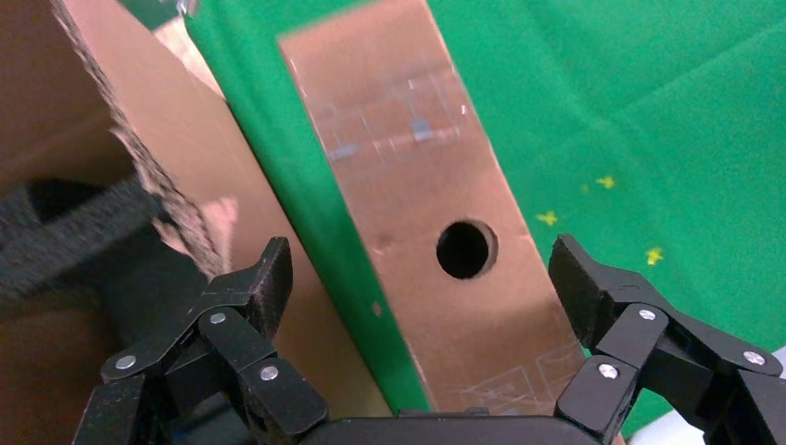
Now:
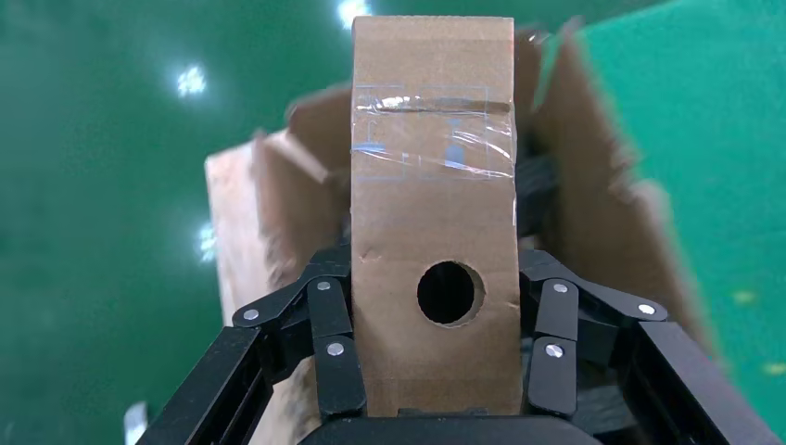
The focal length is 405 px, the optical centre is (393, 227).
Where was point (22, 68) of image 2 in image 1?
out of view
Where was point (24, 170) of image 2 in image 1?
out of view
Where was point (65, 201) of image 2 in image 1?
out of view
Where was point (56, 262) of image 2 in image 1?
out of view
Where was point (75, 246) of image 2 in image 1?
out of view
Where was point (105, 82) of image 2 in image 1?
out of view
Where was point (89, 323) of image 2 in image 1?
out of view
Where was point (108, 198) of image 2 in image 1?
out of view
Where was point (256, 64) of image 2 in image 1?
out of view
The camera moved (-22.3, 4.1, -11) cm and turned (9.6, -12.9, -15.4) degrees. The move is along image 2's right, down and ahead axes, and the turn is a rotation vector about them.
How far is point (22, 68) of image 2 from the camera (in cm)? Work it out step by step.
Match in image 1: out of view, so can't triangulate
Estimated depth ~ 68.8 cm
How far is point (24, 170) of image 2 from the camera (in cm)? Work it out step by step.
Match in image 1: out of view, so can't triangulate
Estimated depth ~ 65.5 cm
